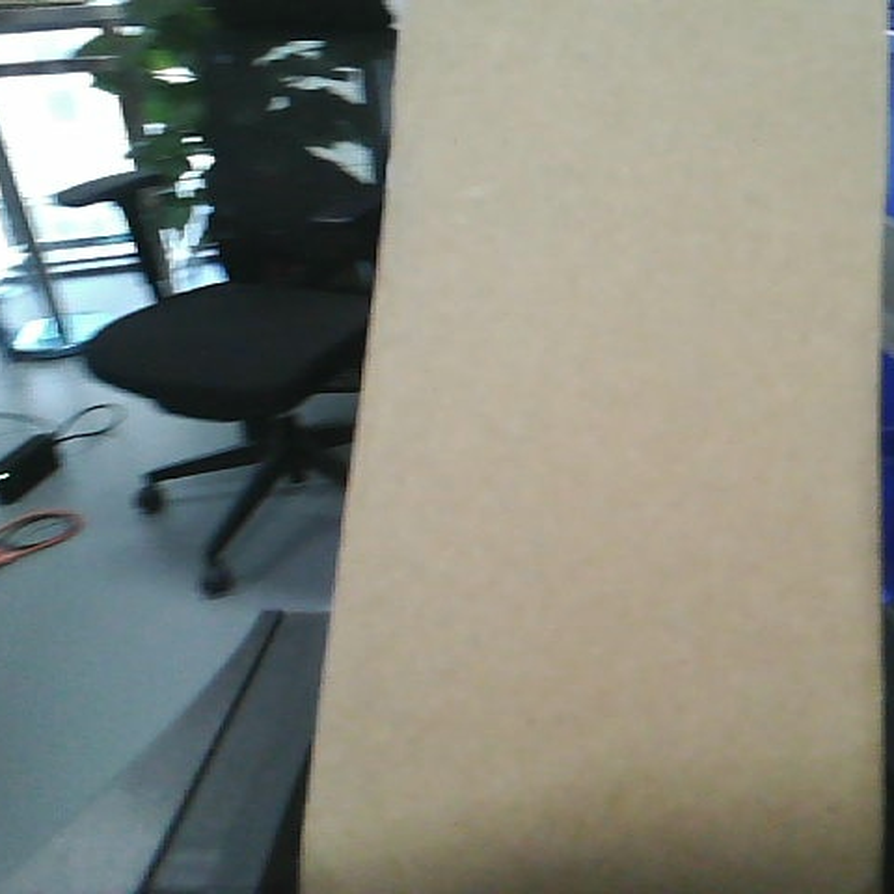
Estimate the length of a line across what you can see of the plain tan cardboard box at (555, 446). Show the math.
Real size ≈ 4.5 cm
Edges: (356, 445), (877, 449)
Size in pixels = √((877 − 356)² + (449 − 445)²) = 521 px
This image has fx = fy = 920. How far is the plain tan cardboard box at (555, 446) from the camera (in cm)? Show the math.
Distance from the camera = focal length × real size ÷ size in pixels = 920 × 4.5 ÷ 521 = 7.9 cm
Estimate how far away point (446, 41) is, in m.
0.09
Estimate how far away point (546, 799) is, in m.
0.07
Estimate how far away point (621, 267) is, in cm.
8.1
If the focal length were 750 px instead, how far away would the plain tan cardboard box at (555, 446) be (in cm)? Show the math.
Distance from the camera = focal length × real size ÷ size in pixels = 750 × 4.5 ÷ 521 = 6.5 cm
